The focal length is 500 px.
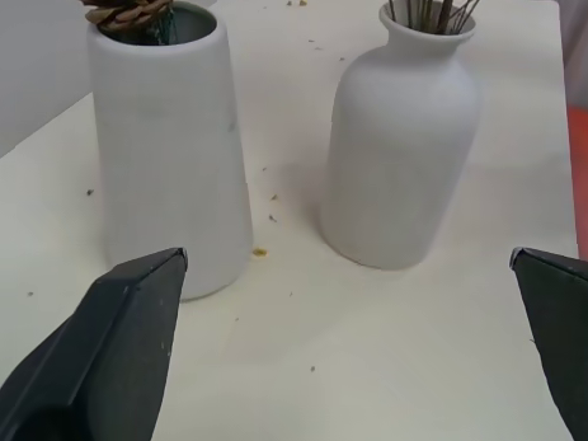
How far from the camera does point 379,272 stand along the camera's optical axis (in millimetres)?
297

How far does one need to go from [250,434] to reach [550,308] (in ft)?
0.559

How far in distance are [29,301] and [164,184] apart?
0.113m

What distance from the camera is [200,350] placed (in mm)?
252

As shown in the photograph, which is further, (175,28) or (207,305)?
(207,305)

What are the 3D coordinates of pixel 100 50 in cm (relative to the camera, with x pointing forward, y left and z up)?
(18.3, 7.1, 6.3)

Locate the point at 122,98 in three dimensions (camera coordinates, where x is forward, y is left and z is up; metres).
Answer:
(0.189, 0.065, 0.046)

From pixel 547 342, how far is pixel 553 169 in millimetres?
336

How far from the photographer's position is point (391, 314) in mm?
276

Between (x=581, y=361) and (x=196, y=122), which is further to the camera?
(x=196, y=122)

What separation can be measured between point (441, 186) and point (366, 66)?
0.073m

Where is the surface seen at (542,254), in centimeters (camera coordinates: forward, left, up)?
(9.5, -4.8, -0.7)

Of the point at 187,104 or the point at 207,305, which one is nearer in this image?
the point at 187,104

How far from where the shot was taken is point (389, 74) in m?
0.231

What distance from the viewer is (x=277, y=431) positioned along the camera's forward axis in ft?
0.738

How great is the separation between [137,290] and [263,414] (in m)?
0.174

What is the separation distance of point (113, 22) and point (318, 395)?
185mm

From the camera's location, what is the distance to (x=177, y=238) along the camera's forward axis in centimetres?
23.5

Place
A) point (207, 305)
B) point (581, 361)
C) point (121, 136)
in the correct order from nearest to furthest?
point (581, 361) → point (121, 136) → point (207, 305)

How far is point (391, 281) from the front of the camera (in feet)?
0.962

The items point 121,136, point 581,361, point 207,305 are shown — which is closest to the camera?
point 581,361

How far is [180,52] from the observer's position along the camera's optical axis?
0.613ft

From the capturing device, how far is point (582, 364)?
78mm
